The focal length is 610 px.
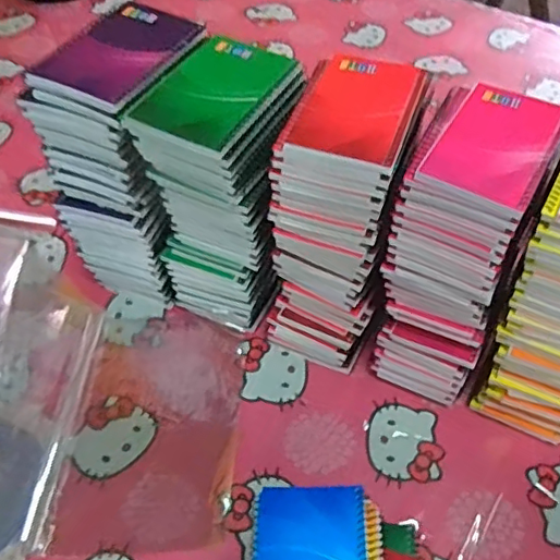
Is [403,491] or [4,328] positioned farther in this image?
[4,328]

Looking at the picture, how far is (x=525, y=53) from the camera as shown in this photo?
1033mm

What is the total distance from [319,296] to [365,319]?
0.161 feet

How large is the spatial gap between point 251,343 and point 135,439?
15.0 centimetres

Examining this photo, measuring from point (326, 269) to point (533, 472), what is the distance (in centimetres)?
27.4

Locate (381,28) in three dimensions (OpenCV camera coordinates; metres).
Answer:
(0.180, -0.427, 1.089)

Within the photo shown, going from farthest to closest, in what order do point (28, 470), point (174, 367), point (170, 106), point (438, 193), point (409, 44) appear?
point (409, 44)
point (174, 367)
point (28, 470)
point (170, 106)
point (438, 193)

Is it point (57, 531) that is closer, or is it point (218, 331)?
point (57, 531)

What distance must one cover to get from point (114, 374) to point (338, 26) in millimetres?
752

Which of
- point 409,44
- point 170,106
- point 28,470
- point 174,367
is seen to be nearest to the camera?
point 170,106

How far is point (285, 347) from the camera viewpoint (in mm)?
653

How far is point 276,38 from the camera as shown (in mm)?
1076

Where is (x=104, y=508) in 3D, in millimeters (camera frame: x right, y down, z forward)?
(-153, 202, 545)

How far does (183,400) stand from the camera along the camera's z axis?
61.6 centimetres

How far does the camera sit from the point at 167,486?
555 millimetres

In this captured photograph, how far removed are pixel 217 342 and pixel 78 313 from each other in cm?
14.6

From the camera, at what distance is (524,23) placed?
43.81 inches

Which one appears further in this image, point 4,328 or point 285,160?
point 4,328

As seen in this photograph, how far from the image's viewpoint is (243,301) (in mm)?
626

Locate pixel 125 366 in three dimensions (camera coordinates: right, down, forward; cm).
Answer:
(-15.5, 9.1, 65.0)

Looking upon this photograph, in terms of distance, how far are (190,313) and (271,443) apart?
18.5 centimetres

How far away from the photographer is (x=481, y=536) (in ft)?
1.645

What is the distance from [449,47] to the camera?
105.1 cm
